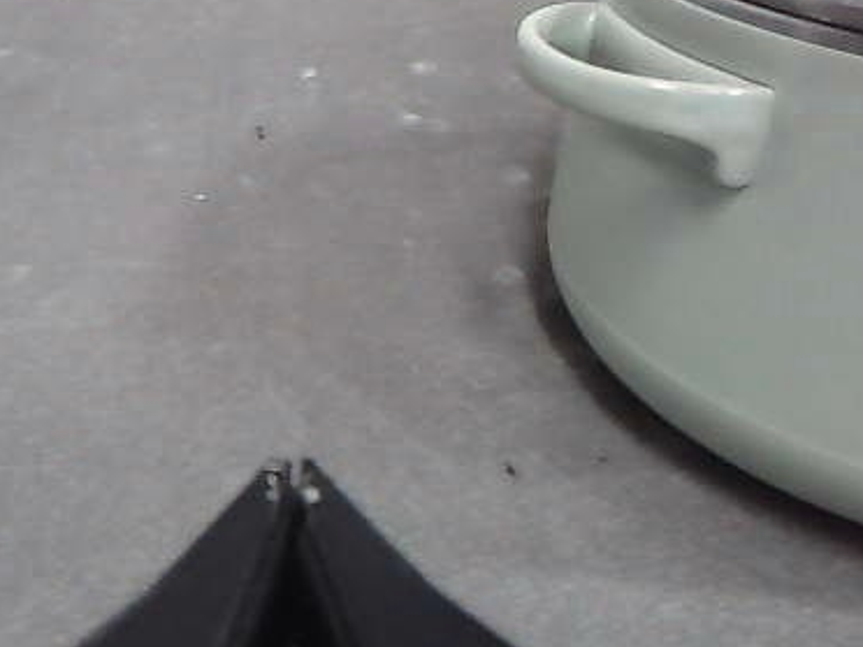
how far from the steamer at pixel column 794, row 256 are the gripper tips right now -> Approximately 16.5 cm.
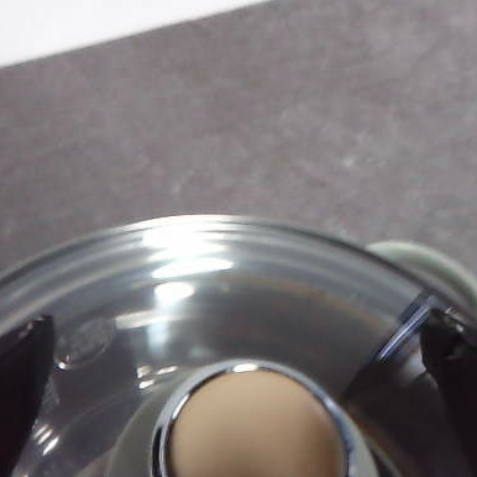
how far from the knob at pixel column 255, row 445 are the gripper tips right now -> Approximately 2.7 cm.
